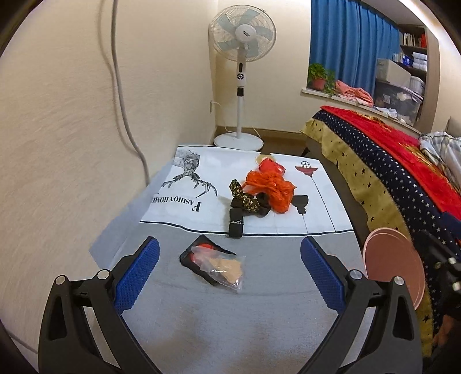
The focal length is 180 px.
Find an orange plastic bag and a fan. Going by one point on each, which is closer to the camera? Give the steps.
Orange plastic bag: pixel (269, 182), depth: about 40.5 cm
Fan: pixel (255, 36), depth: about 79.4 cm
Depths: 40.5 < 79.4
Answer: orange plastic bag
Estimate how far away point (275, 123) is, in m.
1.50
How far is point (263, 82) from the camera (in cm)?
127.0
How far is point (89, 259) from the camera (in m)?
0.18
